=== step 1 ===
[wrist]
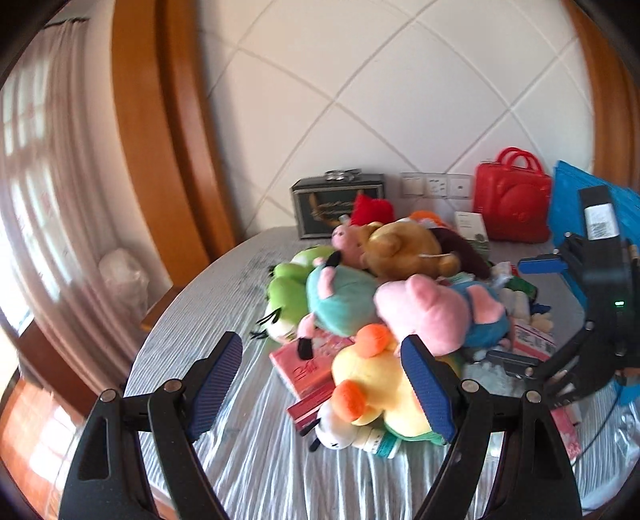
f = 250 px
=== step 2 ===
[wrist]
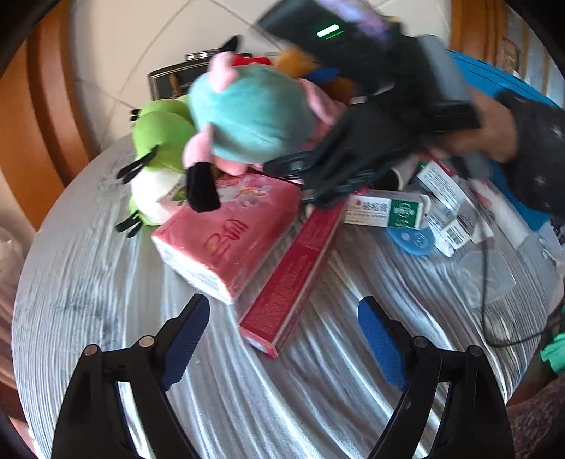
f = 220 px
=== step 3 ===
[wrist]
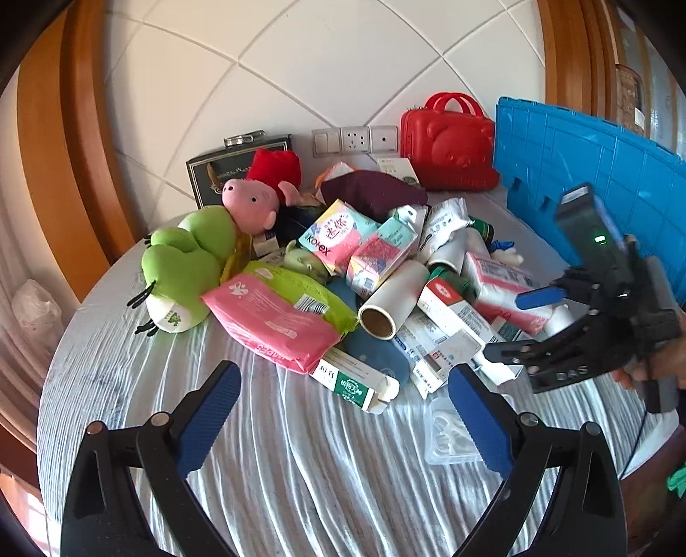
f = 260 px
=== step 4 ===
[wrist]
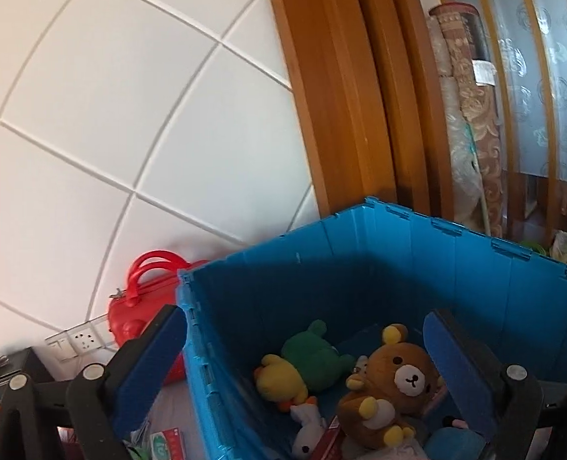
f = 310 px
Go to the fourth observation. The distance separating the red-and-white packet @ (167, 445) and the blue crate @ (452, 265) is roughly 0.613 m.
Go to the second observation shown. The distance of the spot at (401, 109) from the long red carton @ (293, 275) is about 0.128 m.
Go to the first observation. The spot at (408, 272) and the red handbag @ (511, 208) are 0.514 m apart.
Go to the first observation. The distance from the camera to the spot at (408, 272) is 0.338 m.
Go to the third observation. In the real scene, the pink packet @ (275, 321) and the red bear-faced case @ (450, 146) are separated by 0.618 m, point to point.
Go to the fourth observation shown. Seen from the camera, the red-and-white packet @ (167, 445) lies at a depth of 0.453 m.
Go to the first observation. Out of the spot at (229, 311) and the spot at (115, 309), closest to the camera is the spot at (229, 311).
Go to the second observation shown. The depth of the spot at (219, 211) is 0.184 m.
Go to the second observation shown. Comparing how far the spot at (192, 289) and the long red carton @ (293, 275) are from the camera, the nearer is the long red carton @ (293, 275).
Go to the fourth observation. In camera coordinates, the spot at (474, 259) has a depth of 0.372 m.
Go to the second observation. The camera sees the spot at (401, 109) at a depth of 0.082 m.
